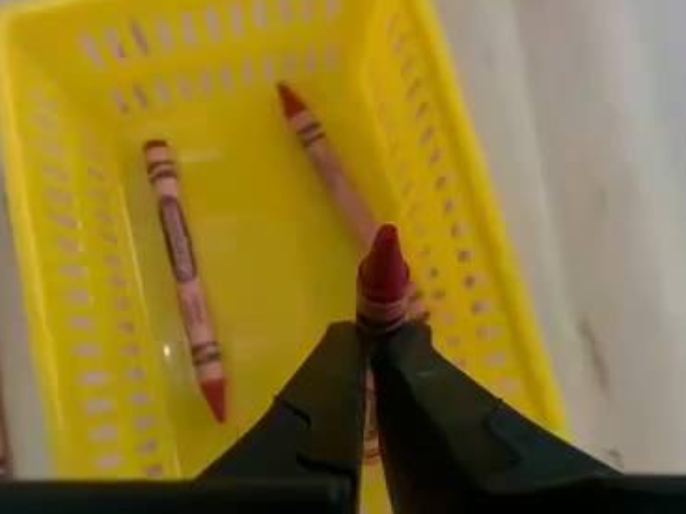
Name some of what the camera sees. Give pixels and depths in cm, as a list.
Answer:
- red crayon (381, 278): 9.5 cm
- yellow bin (68, 54): 16.5 cm

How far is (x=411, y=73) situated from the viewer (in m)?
0.17

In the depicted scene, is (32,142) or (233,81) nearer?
(32,142)

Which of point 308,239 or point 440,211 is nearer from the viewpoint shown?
point 440,211

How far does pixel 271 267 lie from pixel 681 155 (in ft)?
0.49

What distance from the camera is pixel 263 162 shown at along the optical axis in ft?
0.67

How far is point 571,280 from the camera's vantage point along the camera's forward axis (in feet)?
0.67

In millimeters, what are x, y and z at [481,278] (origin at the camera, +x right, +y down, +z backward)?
(35, 5, -156)

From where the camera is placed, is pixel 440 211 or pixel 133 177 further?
pixel 133 177

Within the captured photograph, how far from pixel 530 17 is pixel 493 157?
0.06 metres

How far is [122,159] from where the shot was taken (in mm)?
198

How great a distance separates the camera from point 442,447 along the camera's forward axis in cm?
6.9

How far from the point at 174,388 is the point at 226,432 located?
0.070 feet

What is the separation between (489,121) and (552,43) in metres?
0.04

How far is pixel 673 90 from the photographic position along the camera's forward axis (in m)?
0.22

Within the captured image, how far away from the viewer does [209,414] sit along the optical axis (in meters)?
0.19

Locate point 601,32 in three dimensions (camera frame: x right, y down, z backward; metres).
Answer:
(0.095, -0.083, -0.225)

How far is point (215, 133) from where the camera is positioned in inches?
8.02
